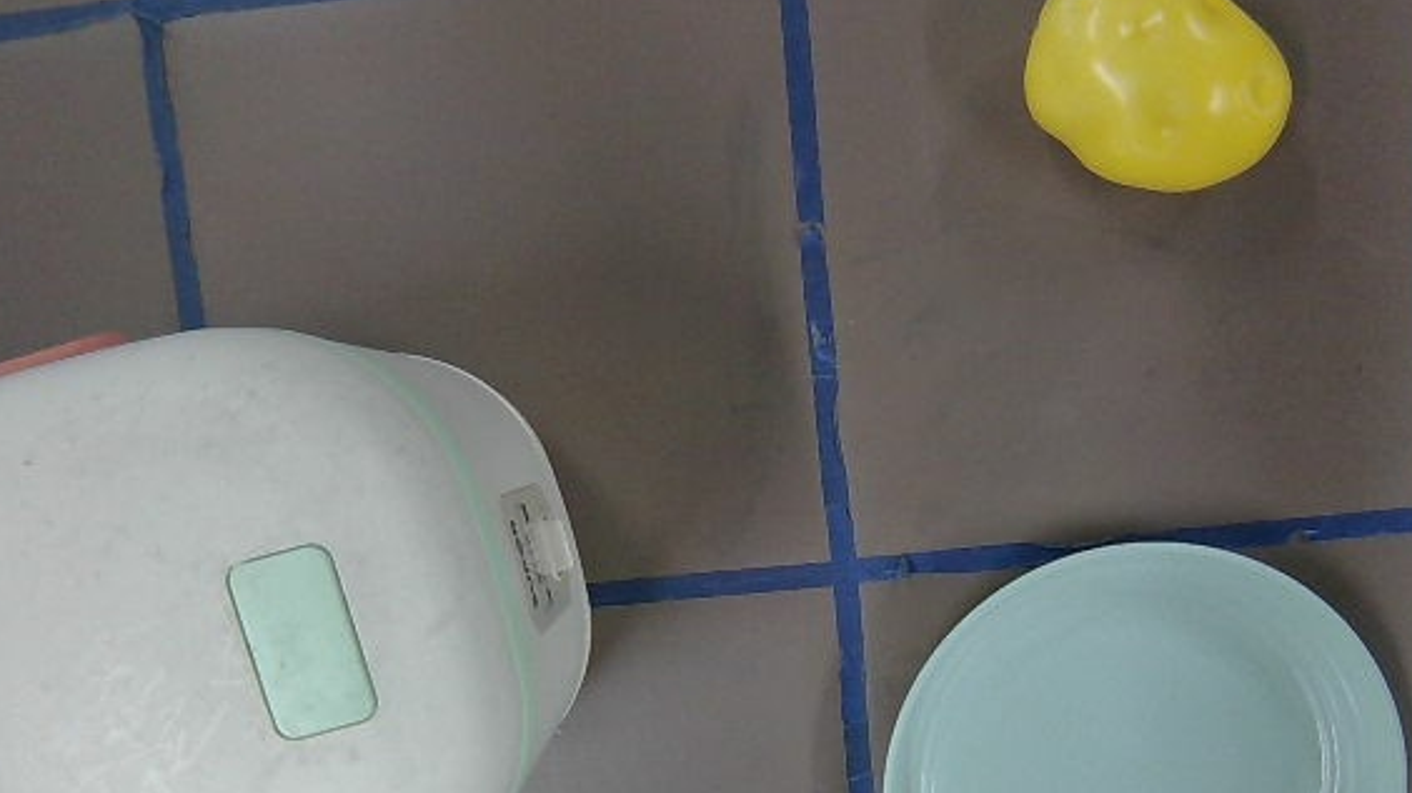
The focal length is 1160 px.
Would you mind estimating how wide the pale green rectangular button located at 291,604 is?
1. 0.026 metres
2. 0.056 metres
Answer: 1.
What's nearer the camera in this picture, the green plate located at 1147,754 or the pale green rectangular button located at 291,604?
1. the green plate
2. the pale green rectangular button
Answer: 2.
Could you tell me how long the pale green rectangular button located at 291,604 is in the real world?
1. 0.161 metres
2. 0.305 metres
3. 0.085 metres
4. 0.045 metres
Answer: 4.
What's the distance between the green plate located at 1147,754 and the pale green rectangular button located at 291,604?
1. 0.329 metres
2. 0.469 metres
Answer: 1.
